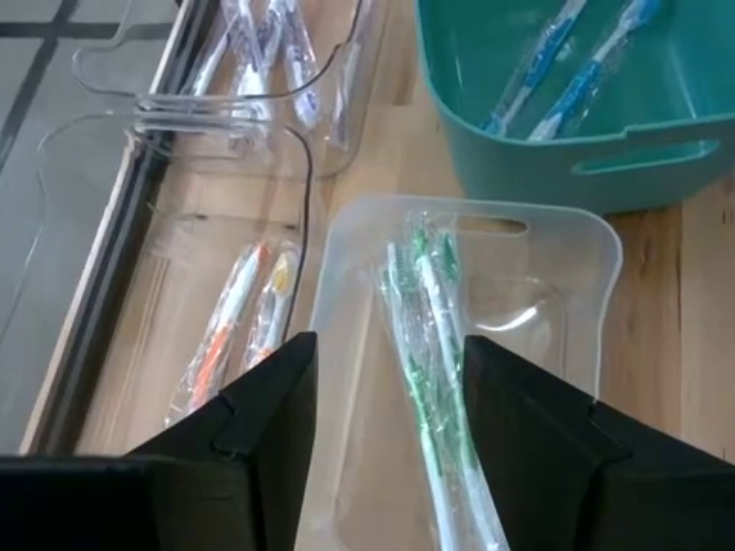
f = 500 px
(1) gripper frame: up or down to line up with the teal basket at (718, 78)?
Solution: Up
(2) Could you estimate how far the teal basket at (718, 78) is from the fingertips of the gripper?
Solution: Around 32.0 cm
